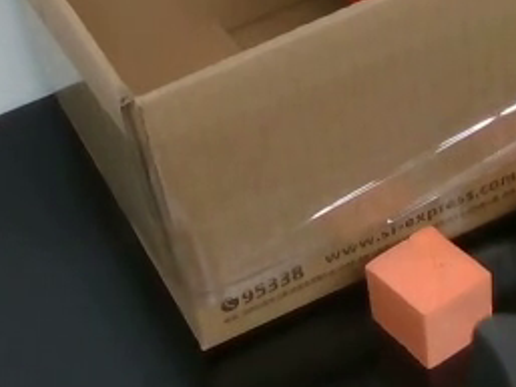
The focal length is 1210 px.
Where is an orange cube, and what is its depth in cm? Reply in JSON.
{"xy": [430, 291], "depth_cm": 49.9}
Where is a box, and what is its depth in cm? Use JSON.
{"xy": [278, 131], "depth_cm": 47.3}
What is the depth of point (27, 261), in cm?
61.5
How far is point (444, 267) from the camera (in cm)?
50.8
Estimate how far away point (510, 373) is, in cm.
9.9
